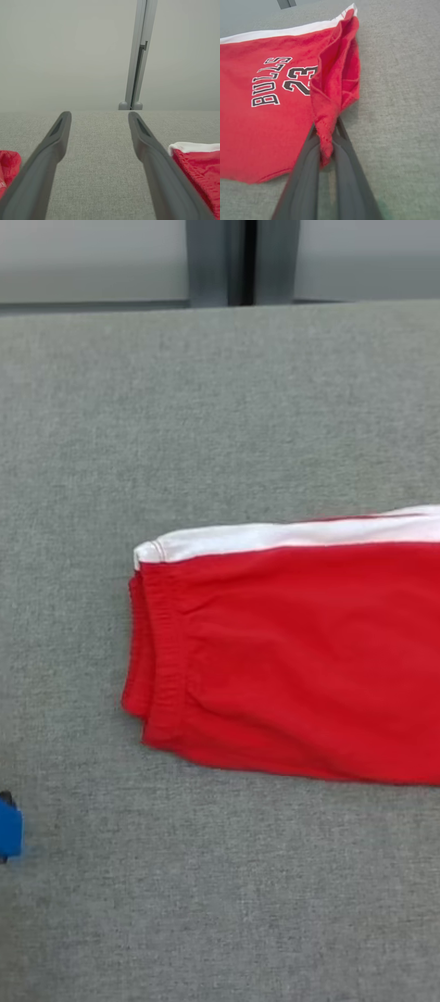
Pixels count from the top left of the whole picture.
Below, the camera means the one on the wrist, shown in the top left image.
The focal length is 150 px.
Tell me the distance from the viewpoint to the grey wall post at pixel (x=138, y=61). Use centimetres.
60.8 cm.
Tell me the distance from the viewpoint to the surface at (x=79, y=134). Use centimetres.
28.3 cm.
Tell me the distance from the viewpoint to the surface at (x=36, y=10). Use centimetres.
47.8 cm.
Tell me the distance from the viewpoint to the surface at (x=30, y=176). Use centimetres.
6.1 cm.
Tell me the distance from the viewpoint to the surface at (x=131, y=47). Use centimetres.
56.5 cm.
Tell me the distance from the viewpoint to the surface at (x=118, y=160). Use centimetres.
23.1 cm.
